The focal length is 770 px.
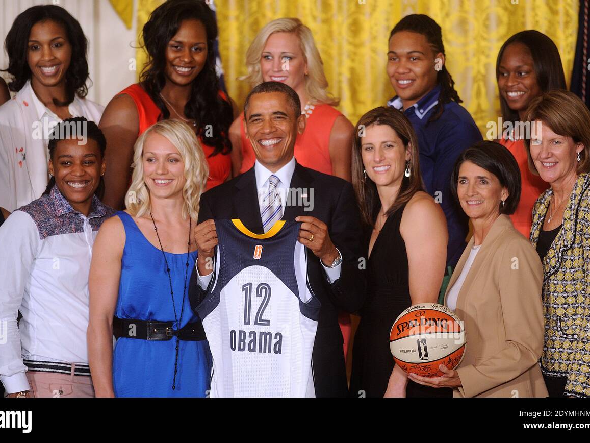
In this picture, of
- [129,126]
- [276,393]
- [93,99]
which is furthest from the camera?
[93,99]

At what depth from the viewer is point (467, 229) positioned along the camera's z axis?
4.54m

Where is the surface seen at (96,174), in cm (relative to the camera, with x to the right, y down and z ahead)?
(-103, -24, 400)

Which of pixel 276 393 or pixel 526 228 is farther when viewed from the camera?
pixel 526 228

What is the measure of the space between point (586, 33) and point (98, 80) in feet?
12.0

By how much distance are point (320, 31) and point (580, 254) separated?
2827mm

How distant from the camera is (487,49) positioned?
5.81m

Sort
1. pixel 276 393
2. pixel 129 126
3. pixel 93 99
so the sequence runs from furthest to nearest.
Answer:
pixel 93 99 > pixel 129 126 > pixel 276 393

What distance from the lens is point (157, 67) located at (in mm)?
4573

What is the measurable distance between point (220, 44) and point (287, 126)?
2.29 meters

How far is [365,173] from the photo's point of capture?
3.99 m

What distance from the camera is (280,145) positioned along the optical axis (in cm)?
376

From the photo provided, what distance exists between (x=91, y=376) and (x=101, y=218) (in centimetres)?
81

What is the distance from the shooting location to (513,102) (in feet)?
15.5

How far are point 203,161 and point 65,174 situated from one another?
0.70m

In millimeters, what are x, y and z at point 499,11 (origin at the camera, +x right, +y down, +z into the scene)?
(1527, -1567, 5795)

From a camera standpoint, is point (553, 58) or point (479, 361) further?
point (553, 58)

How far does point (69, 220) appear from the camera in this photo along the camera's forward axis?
3.93 metres

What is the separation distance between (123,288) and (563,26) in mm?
3955

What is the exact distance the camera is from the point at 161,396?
12.1 ft

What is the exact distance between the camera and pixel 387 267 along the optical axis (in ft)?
12.3
